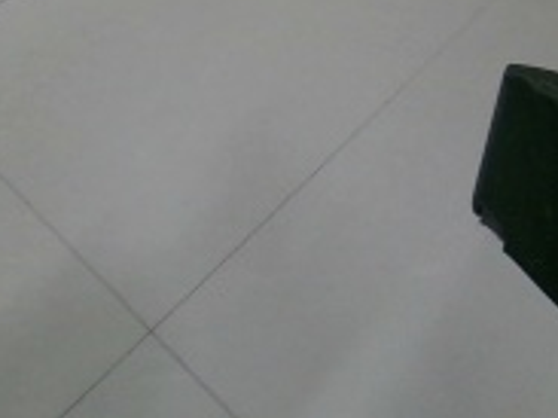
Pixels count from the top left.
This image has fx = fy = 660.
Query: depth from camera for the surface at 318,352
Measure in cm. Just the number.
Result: 14.1
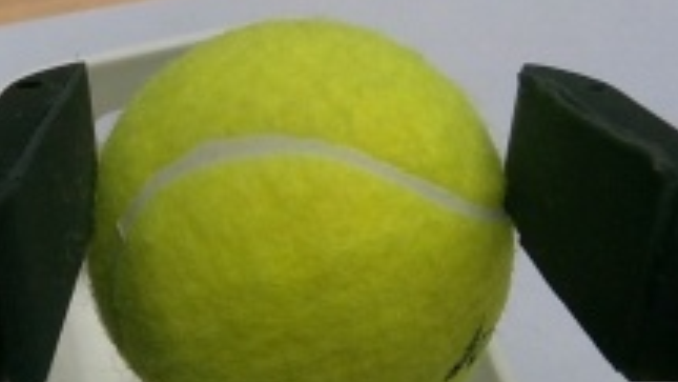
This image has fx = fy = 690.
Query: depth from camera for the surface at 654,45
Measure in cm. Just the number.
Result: 32.0
